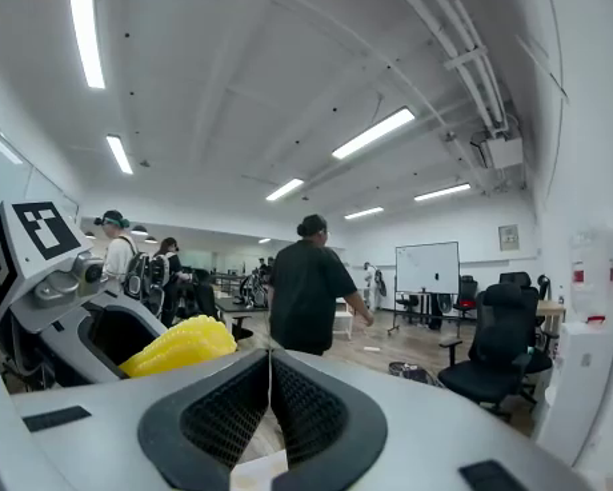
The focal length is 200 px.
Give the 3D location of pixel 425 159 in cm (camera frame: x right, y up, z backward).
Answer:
(244.7, 171.8, -368.8)

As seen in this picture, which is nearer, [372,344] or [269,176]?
[372,344]

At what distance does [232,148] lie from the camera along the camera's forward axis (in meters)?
3.76

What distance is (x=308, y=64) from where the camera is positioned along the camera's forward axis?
2.10 metres

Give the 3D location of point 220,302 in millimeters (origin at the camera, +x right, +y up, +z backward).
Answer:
(-1005, -677, -2186)

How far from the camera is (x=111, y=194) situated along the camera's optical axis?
343.0 cm

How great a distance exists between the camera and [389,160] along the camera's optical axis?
12.728 ft

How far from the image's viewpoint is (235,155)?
3.96m

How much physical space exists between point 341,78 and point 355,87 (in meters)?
0.24

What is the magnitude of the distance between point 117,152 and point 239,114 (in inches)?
81.25

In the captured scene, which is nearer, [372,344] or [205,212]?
[372,344]

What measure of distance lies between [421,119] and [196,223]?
505.7 cm

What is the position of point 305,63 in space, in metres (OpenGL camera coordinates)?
(0.065, 2.335, -2.081)

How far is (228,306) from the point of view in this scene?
2063mm

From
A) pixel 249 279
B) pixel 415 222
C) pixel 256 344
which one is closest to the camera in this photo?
pixel 249 279

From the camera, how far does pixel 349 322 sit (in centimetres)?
350.8

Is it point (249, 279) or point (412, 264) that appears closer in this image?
point (249, 279)

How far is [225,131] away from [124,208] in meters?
3.12

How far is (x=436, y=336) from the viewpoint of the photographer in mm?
3402

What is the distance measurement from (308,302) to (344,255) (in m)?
5.63

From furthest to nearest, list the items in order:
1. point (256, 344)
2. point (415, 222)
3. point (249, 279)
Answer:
point (415, 222) → point (256, 344) → point (249, 279)

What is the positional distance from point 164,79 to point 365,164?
12.909 ft

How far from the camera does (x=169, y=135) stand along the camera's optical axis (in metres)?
3.11
